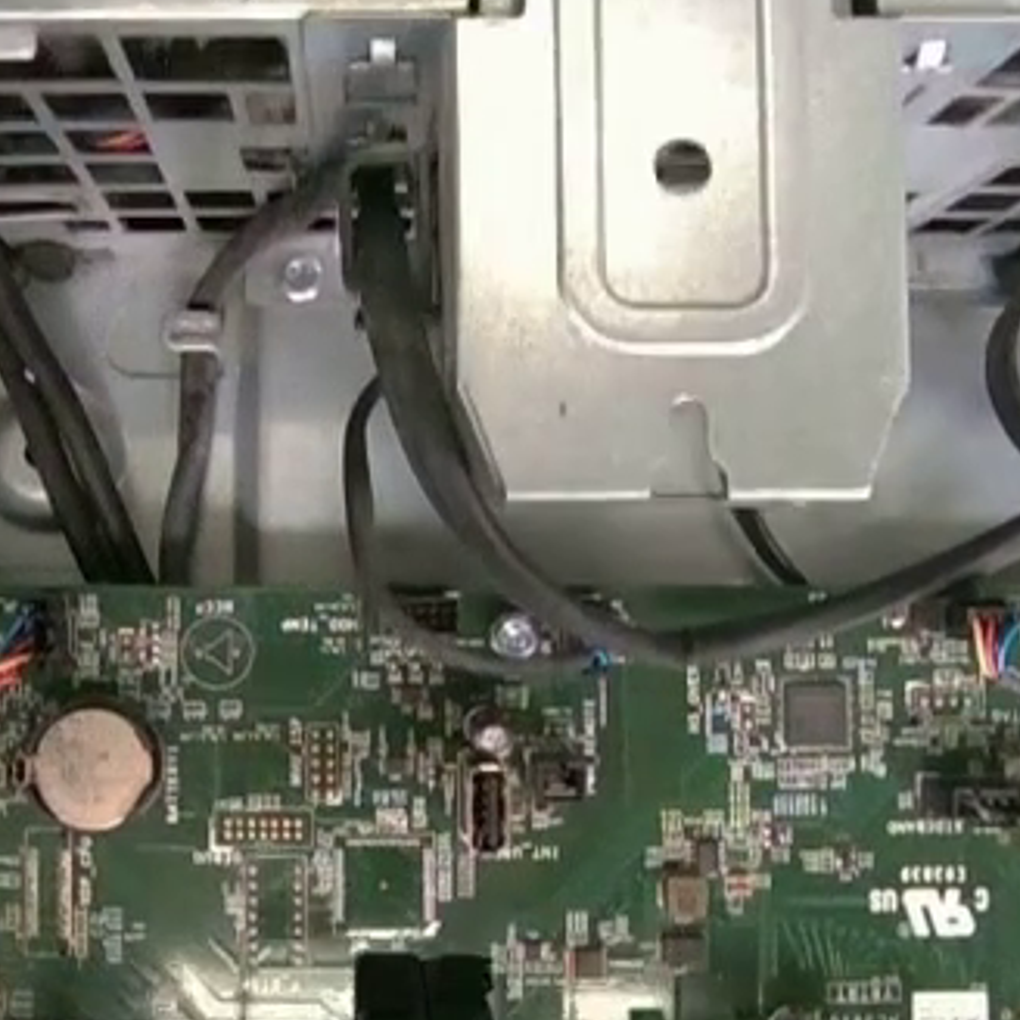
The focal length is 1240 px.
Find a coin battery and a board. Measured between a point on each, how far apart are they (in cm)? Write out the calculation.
Coin battery: at (97, 763), depth ~ 20.4 cm
Board: at (296, 704), depth ~ 21.0 cm
Difference across the image ~ 3.4 cm
Depth difference = 21.0 - 20.4 = 0.6 cm
Straight-line distance = sqrt(difference across the image**2 + depth difference**2) = sqrt(3.4**2 + 0.6**2) = 3.5 cm
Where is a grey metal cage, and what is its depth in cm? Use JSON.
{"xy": [701, 237], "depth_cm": 13.1}
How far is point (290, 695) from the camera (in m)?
0.21
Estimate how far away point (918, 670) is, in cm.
21.1
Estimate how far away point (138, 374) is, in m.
0.23
